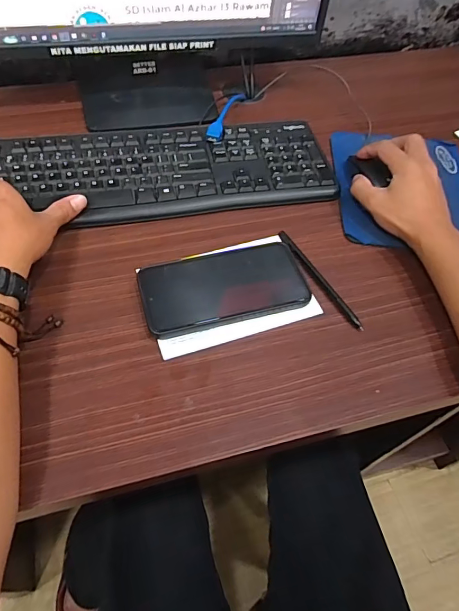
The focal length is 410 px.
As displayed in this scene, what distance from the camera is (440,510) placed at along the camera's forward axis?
1065 mm

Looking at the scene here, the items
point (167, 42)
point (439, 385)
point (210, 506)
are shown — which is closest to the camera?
point (439, 385)

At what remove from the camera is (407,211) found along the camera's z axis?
0.435 metres

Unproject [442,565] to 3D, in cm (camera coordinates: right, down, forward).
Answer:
(49.2, 60.1, 101.5)

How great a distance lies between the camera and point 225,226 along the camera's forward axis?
17.83 inches

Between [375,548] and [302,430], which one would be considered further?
[375,548]

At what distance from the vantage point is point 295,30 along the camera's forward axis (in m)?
0.561

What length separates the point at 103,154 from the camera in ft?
1.613

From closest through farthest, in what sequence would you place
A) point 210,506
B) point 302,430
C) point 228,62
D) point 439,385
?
point 302,430, point 439,385, point 228,62, point 210,506

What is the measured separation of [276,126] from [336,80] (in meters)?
0.144

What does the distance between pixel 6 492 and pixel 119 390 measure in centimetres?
10.8

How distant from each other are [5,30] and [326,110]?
444 millimetres

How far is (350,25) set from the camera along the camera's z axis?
709mm

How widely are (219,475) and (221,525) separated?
4.08 inches

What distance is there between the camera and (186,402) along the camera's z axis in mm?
353

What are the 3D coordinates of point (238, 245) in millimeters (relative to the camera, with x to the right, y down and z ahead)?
(9, -66, 444)

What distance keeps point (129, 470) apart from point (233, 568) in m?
0.771

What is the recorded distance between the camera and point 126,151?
19.58 inches

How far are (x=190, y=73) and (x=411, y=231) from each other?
1.419ft

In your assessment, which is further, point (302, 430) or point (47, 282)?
point (47, 282)

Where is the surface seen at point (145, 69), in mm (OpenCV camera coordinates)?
(-125, -353, 589)

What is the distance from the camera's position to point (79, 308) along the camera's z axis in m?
0.394

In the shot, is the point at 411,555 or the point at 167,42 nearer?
the point at 167,42
